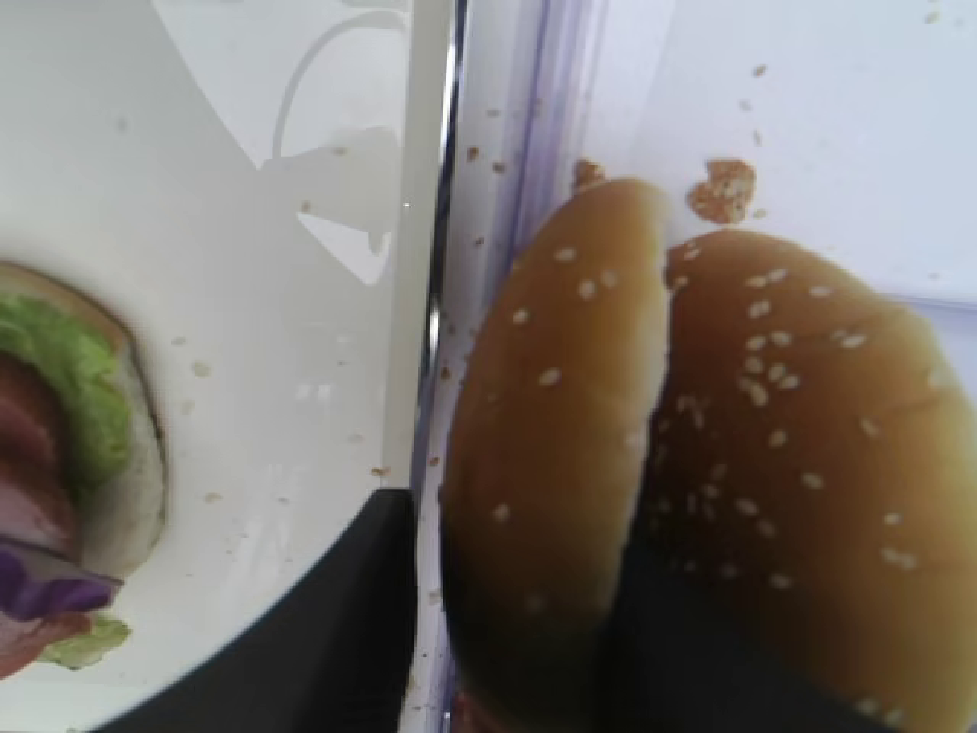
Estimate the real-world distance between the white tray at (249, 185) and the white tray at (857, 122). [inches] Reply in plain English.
Just about 5.0 inches.
